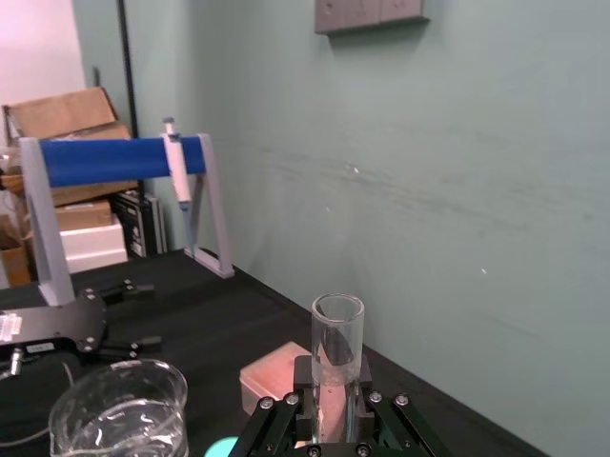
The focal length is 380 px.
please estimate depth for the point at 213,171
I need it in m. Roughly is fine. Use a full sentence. In camera coordinates, the point at 213,171 has a depth of 0.72 metres.
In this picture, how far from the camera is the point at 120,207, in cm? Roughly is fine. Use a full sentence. The camera is separated from the point at 120,207 by 180 centimetres.
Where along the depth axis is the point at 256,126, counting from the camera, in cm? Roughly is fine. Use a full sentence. Along the camera's viewing axis, the point at 256,126 is 110 centimetres out.
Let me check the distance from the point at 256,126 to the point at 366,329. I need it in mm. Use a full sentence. The straight-line distance between the point at 256,126 and the point at 366,329 is 653 millimetres.
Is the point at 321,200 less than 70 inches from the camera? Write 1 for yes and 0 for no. 1
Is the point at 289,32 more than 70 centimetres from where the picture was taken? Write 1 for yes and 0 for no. 1
